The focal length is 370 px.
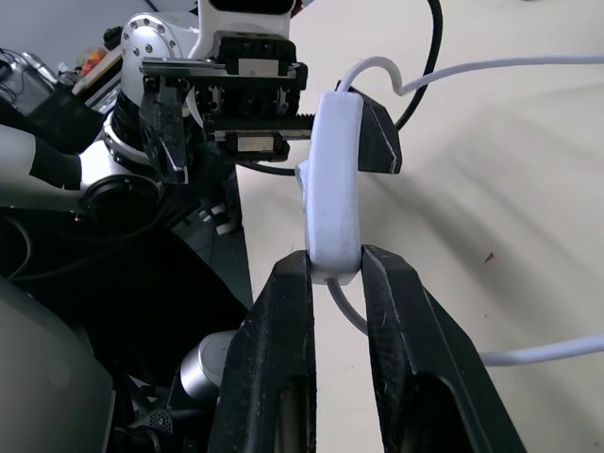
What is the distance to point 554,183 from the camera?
0.211 metres

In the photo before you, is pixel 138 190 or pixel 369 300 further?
pixel 138 190

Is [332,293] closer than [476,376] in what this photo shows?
No

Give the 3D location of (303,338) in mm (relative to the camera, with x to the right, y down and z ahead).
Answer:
(1, 19, 64)

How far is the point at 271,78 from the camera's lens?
0.193m

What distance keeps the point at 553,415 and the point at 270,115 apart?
19.4 centimetres

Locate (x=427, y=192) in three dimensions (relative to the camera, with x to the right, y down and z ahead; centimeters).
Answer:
(9.2, -2.3, 26.2)

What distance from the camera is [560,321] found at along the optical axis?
172 millimetres

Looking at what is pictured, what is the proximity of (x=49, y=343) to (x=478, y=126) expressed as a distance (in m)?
0.371

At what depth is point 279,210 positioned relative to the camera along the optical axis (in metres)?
0.361

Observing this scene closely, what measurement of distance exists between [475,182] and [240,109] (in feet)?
0.517

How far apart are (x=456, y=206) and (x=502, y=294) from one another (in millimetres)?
69

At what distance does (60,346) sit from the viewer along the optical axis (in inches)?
11.89

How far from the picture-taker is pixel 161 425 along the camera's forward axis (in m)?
0.370

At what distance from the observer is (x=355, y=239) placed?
0.304ft

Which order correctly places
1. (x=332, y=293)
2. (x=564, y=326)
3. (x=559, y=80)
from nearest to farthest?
(x=332, y=293) → (x=564, y=326) → (x=559, y=80)

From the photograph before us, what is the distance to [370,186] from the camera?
0.988 ft

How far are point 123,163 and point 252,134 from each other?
177 millimetres

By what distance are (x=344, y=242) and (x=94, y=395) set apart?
310mm

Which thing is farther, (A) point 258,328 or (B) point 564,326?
(B) point 564,326

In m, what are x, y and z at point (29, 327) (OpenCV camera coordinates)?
(-0.210, 0.080, 0.289)

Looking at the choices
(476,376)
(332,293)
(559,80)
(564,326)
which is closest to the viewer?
(476,376)

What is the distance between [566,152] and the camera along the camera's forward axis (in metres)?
0.217
